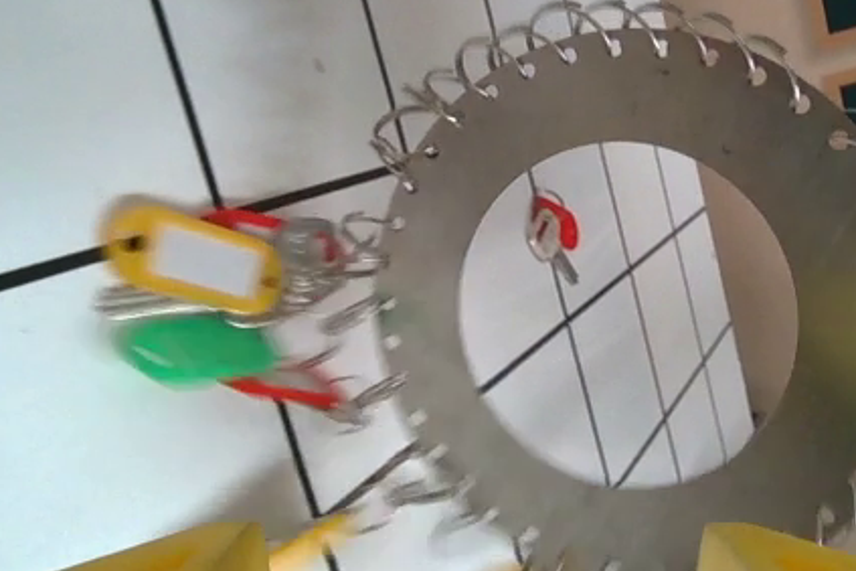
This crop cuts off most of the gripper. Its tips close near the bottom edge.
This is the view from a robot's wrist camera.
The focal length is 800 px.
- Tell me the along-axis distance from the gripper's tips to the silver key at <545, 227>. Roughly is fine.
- Looks like 30 centimetres.
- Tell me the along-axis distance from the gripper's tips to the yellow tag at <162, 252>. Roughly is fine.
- Looks like 13 centimetres.
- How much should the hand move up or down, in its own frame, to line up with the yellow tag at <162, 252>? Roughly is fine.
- Move the gripper 2 centimetres down.
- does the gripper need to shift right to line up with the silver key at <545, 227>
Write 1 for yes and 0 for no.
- 1
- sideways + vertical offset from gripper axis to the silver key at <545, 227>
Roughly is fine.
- The gripper should go 3 centimetres right and 9 centimetres down.
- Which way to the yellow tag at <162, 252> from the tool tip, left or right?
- For the yellow tag at <162, 252>, it's left.
